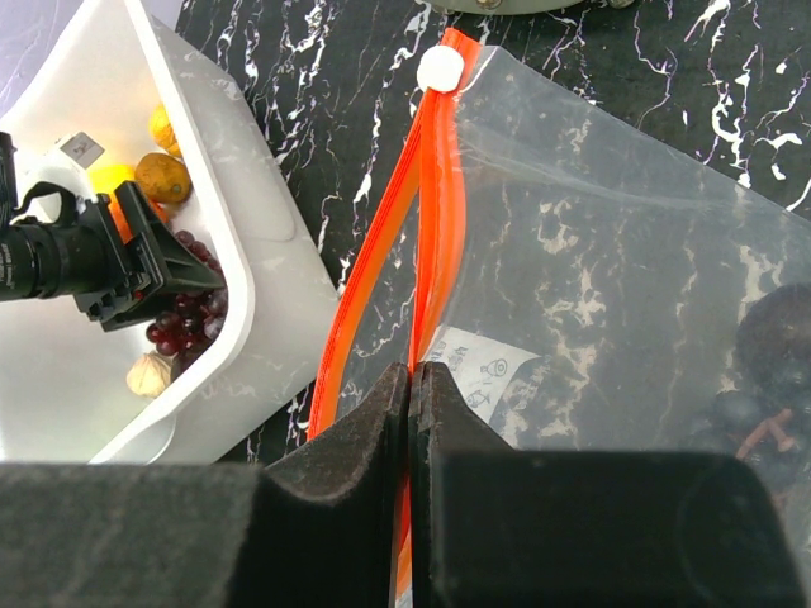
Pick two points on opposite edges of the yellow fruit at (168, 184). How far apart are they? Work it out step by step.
Real size ≈ 6.2 cm
Edge pixels: (142, 158), (184, 200)
Apparent size = √((184 − 142)² + (200 − 158)²) = 59 px
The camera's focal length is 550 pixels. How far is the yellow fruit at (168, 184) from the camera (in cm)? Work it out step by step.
Distance = focal length × real size ÷ apparent size = 550 × 6.2 ÷ 59 = 57.8 cm
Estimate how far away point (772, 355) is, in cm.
31.3
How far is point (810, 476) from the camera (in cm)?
29.4
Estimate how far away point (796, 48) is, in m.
0.334
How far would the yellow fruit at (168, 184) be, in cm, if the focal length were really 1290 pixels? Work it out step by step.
Distance = focal length × real size ÷ apparent size = 1290 × 6.2 ÷ 59 = 135.6 cm
